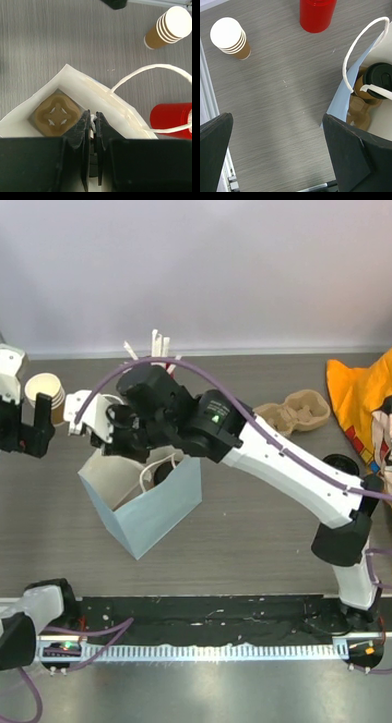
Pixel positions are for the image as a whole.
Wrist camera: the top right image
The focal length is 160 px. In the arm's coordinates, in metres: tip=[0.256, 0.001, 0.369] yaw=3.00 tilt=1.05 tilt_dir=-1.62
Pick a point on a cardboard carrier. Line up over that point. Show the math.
Cardboard carrier: pixel (358, 114)
Spot straight below the gripper: (295, 120)
Error right in the image: about 0.183 m
Error up in the image: about 0.017 m
Image right, in the arm's axes = (cos(yaw), sin(yaw)) = (cos(3.00), sin(3.00)) = (-0.990, 0.141)
Image up, in the arm's axes = (-sin(yaw), cos(yaw)) = (-0.141, -0.990)
Move = error right * image right + error up * image up = 0.183 * (-0.990, 0.141) + 0.017 * (-0.141, -0.990) = (-0.184, 0.009) m
New position = tip + move = (0.256, 0.001) + (-0.184, 0.009) = (0.072, 0.010) m
Distance to move = sqrt((-0.184)^2 + 0.009^2) = 0.184 m
Lined up to begin with (within 0.02 m)? 0.184 >= 0.02, so no
